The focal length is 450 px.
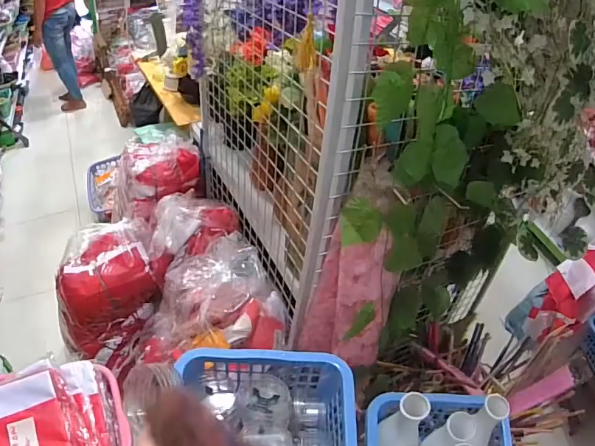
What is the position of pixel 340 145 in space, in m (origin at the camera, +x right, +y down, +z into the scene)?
(0.076, -0.134, 0.779)

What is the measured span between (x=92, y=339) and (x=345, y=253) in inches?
39.00

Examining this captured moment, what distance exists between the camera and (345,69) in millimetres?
676

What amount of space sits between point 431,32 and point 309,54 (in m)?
0.255

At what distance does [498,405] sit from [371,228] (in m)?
0.422

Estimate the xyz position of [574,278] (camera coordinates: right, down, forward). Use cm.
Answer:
(120.4, 21.0, 165.7)

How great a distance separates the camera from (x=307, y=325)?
1046mm

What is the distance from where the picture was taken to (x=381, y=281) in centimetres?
87.1

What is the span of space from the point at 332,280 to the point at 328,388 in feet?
0.766

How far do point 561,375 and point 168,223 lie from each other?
1.252 m

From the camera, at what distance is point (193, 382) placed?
741mm

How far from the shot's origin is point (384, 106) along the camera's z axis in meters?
0.679

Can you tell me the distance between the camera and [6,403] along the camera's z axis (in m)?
0.643

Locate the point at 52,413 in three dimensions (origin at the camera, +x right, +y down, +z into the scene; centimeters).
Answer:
(-41.2, 33.4, 64.7)

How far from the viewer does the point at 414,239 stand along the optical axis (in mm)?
867

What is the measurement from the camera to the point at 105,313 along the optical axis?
1.325 metres

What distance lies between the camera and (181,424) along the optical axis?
42.8cm
